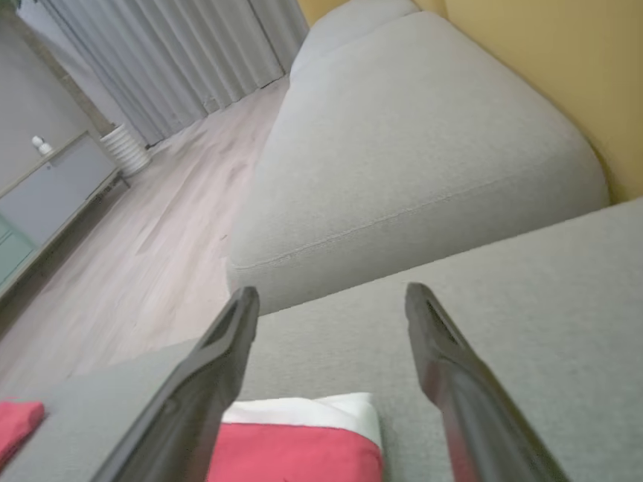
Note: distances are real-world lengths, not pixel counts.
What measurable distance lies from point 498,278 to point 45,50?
3.73 metres

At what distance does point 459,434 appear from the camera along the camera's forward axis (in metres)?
0.07

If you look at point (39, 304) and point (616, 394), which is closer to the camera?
point (616, 394)

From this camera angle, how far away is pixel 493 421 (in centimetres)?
6.2

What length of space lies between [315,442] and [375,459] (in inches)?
1.39

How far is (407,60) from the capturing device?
852 millimetres

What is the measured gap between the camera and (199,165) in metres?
2.52

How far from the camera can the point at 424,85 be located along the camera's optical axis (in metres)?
0.69

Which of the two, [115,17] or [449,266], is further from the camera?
[115,17]

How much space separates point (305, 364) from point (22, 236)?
96.46 inches

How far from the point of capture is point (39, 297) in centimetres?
201.7

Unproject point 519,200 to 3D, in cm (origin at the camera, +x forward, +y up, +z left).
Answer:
(45.0, 5.0, -24.3)

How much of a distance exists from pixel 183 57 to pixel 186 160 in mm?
1312

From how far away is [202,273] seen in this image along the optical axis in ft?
4.41

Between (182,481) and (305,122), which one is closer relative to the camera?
(182,481)

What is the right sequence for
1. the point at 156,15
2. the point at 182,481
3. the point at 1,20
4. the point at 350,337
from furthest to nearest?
the point at 156,15
the point at 1,20
the point at 350,337
the point at 182,481

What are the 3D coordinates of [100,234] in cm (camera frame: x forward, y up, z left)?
(235.7, 3.9, 141.3)

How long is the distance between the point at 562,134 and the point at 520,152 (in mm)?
62

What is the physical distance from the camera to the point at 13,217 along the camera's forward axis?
2.06 metres

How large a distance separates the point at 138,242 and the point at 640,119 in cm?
200.9

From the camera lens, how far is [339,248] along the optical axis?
516 millimetres

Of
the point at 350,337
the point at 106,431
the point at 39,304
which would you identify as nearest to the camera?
the point at 350,337

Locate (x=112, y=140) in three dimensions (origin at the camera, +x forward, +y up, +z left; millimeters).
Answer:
(3089, 824, 1724)
